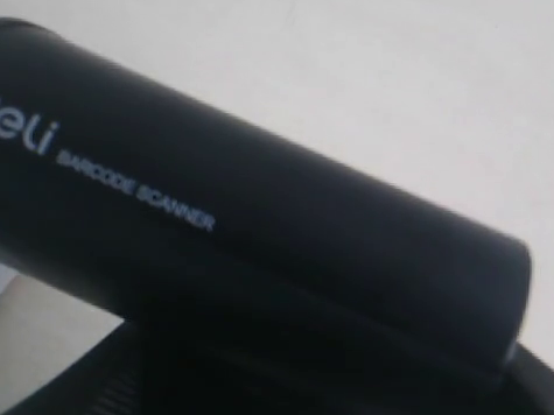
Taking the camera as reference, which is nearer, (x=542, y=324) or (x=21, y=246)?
(x=21, y=246)

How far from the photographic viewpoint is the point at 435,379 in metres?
0.085

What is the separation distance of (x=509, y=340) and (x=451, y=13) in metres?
0.245

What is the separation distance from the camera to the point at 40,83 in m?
0.095

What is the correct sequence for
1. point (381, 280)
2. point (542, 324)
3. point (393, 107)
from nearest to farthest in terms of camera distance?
point (381, 280), point (542, 324), point (393, 107)

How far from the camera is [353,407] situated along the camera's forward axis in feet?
0.267

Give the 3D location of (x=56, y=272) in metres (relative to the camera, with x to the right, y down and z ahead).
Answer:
(-0.035, 0.010, 0.095)

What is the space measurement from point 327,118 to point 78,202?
7.28 inches

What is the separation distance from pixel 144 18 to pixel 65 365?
0.521ft

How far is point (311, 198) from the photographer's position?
3.55 inches

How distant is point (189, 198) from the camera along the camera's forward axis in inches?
3.48

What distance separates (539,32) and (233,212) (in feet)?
0.864

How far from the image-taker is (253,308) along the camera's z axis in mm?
87

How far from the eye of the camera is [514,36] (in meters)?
0.288

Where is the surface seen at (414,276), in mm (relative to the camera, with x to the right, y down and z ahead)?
(21, 10, 86)

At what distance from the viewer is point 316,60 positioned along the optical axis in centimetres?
27.3

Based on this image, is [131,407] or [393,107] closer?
[131,407]

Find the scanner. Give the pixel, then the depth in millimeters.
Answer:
(228, 232), 87 millimeters
